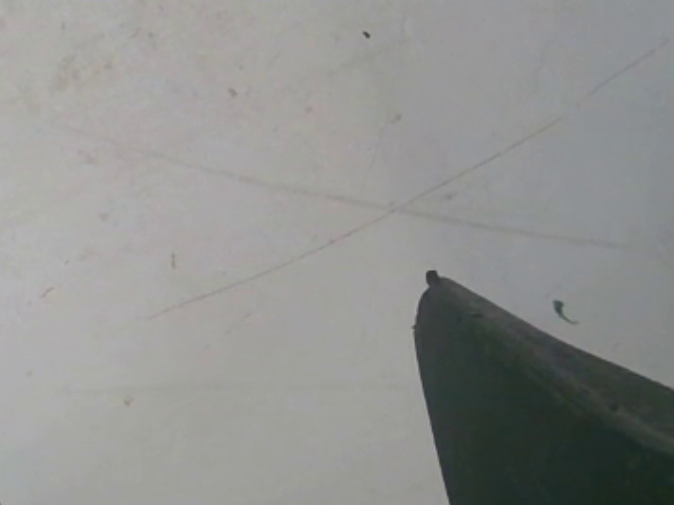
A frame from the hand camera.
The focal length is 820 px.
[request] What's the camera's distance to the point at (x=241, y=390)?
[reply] 348 millimetres
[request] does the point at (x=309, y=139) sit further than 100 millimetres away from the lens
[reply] Yes
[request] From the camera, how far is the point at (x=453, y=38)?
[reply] 348 millimetres
